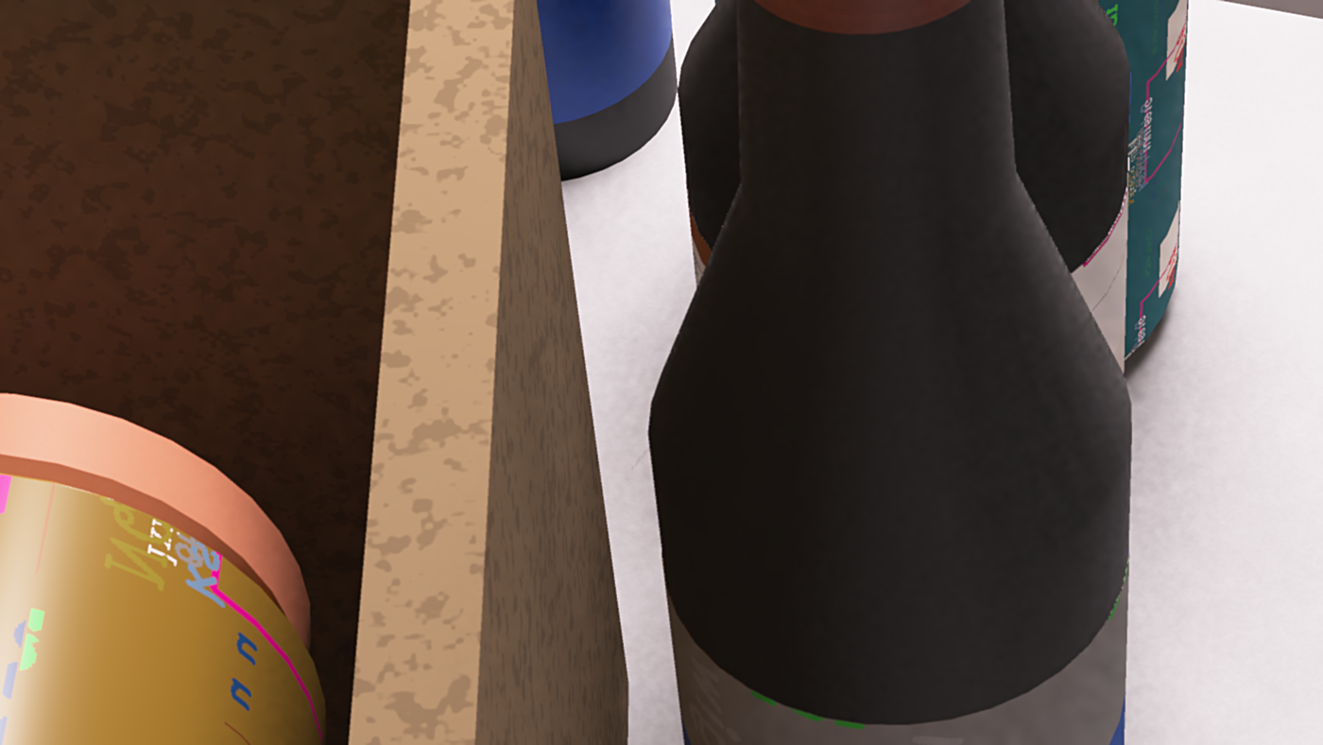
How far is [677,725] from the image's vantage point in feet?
1.906

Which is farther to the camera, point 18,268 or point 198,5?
point 18,268

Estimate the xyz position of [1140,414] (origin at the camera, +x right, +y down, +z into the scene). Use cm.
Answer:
(8.4, 0.7, 62.1)

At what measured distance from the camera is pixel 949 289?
40.0 centimetres

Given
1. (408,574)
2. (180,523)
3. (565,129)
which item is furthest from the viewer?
(565,129)

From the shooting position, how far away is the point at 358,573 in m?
0.547

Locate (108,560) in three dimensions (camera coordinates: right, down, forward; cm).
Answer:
(-6.9, 2.3, 43.8)

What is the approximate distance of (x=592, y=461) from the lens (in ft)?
1.760

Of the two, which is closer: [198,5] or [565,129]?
[198,5]

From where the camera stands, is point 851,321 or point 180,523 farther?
point 180,523

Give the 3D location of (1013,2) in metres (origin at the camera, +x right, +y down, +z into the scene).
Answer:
(0.048, -0.050, 0.477)

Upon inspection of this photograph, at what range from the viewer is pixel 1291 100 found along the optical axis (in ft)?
2.209

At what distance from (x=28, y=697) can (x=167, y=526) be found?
3.7cm

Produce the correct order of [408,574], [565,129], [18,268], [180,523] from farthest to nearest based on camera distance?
[565,129]
[18,268]
[180,523]
[408,574]

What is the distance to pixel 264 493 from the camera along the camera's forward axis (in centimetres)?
53.4

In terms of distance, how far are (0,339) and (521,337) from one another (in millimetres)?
107

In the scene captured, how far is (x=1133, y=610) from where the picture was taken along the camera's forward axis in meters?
0.590

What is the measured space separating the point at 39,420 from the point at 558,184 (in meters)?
0.087

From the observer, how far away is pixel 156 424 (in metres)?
0.523

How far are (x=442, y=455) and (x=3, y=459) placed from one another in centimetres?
8.1

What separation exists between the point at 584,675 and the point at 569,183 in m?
0.188

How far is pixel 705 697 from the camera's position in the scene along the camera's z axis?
17.76 inches

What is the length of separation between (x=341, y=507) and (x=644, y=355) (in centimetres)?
11.6
